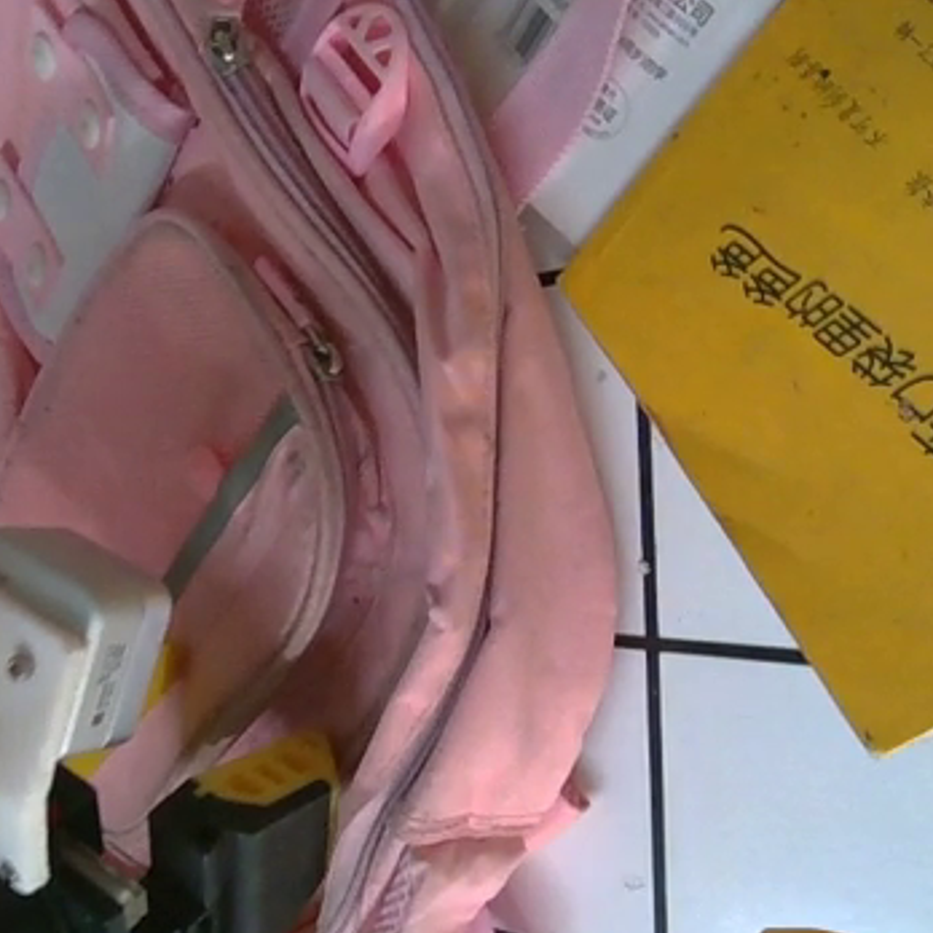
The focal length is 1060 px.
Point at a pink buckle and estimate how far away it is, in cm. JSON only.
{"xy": [357, 65], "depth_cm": 27.6}
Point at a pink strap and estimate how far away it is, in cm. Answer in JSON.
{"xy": [537, 124], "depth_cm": 27.3}
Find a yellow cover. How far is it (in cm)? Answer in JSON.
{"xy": [878, 293], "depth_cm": 21.2}
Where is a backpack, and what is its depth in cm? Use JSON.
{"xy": [167, 280], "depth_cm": 30.6}
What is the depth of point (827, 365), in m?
0.22
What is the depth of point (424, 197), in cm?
27.3
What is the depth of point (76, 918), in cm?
24.6
